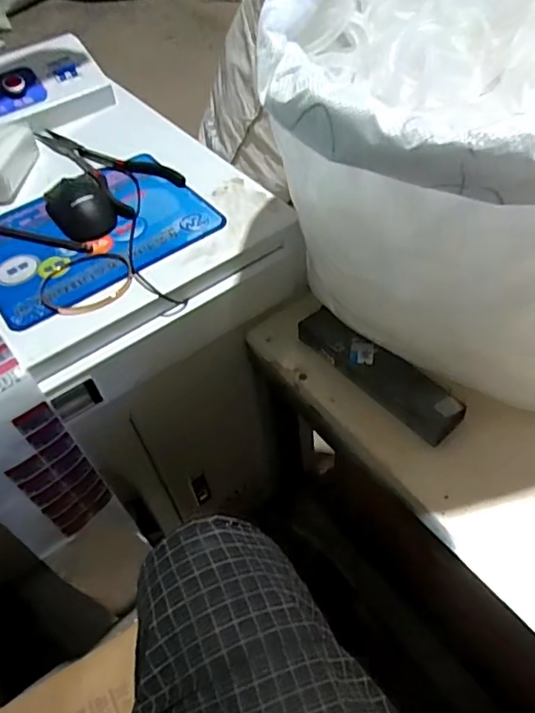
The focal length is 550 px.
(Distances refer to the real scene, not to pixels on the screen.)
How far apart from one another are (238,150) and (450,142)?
722 mm

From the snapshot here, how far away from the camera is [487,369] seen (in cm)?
50.7

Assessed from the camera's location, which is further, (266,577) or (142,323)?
(142,323)

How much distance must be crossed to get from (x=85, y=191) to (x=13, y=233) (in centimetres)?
9.7

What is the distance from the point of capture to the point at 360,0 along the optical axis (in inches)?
18.92

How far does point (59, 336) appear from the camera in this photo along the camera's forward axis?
52.9 centimetres

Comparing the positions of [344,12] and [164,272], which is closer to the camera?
[344,12]

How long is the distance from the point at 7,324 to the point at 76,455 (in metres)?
0.154

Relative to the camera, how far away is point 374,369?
0.579 meters

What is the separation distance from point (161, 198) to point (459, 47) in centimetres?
36.2

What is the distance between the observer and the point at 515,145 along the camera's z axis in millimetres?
287

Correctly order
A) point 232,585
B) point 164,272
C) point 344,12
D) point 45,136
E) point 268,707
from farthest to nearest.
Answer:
point 45,136, point 164,272, point 344,12, point 232,585, point 268,707

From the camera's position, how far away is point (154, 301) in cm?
55.1

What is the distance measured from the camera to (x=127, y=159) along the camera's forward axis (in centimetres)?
70.5

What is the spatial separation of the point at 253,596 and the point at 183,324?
279mm

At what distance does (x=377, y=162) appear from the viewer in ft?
1.123

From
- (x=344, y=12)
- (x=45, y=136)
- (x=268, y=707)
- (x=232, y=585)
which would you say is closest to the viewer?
(x=268, y=707)

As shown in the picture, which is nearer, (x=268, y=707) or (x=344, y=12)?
(x=268, y=707)

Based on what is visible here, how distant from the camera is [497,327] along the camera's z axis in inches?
17.50

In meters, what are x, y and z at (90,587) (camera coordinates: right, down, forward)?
(-0.234, 0.305, 0.721)

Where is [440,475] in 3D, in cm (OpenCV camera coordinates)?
(16.7, 11.5, 52.8)

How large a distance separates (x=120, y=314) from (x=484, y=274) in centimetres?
33.7

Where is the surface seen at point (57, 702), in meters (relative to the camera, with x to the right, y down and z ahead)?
(-0.308, 0.508, 0.803)
